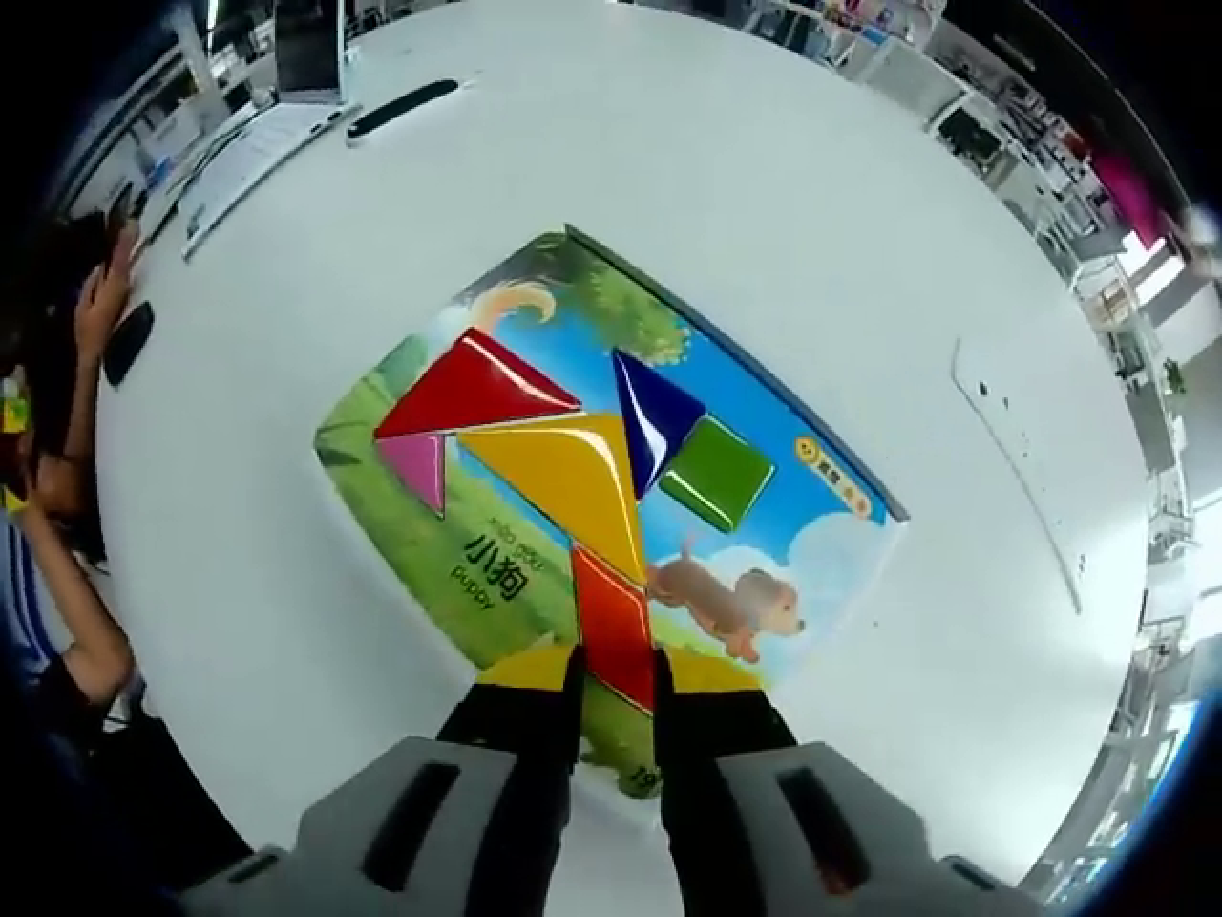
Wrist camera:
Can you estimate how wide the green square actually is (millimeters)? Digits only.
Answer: 31
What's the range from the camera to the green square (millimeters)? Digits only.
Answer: 134
